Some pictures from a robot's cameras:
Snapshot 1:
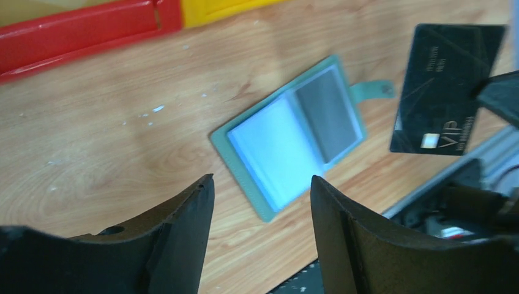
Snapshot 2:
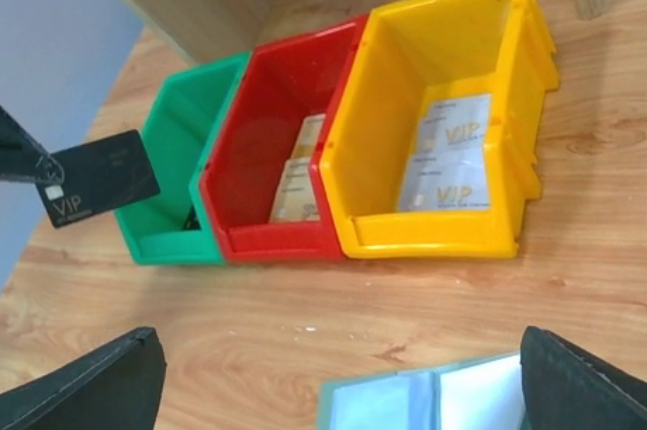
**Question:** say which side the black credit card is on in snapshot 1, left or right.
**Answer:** right

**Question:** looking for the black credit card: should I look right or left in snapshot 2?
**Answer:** left

